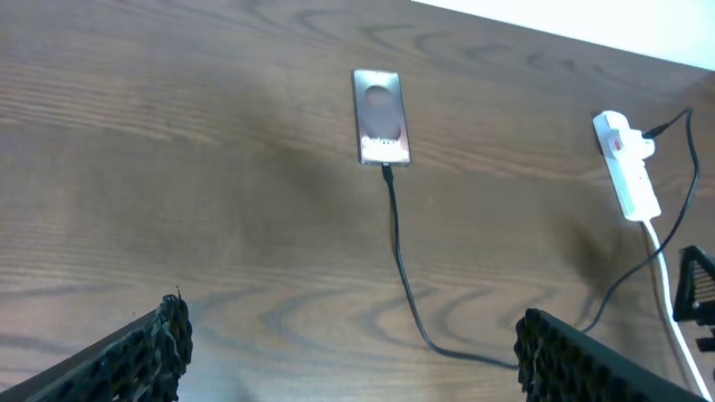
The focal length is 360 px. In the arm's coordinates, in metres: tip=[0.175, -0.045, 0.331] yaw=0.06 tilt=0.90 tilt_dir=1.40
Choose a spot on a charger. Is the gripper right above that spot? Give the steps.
Charger: pixel (398, 246)
Spot straight below the gripper: (272, 350)
Error right in the image ≈ 0.148 m
Error up in the image ≈ 0.130 m
Image right, in the arm's axes = (cos(yaw), sin(yaw)) = (cos(0.06), sin(0.06)) = (0.998, 0.060)
Image up, in the arm's axes = (-sin(yaw), cos(yaw)) = (-0.060, 0.998)
Move = error right × image right + error up × image up = 0.148 × (0.998, 0.060) + 0.130 × (-0.060, 0.998) = (0.140, 0.139) m
Target = tip + move = (0.175, -0.045) + (0.140, 0.139) = (0.315, 0.094) m
Length of the move = √(0.140² + 0.139²) = 0.197 m
Lined up (within 0.02 m)? 0.197 ≥ 0.02, so no
